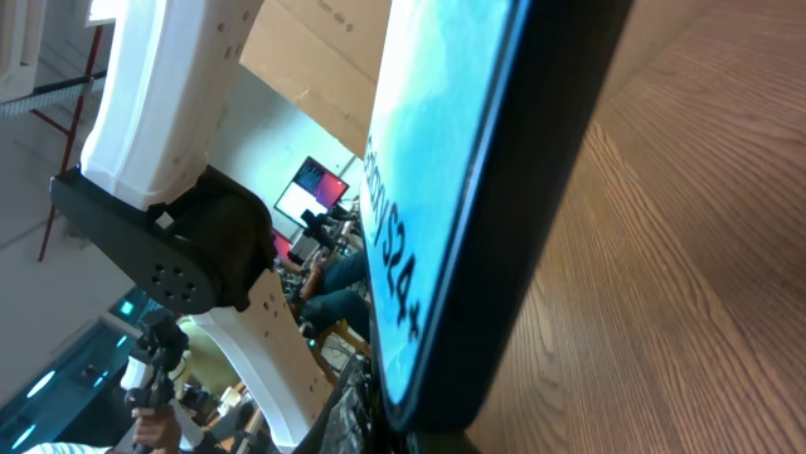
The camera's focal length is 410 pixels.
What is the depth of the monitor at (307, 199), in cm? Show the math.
Actual span ≈ 42.6 cm
Edges: (293, 219), (329, 170)
Span in pixels = √((329 - 293)² + (219 - 170)²) = 61 px
Depth = focal length × actual span / span in pixels = 410 × 42.6 / 61 = 286.3 cm
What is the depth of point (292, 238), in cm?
285.3
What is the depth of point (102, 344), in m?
4.169
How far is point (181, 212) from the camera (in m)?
0.296
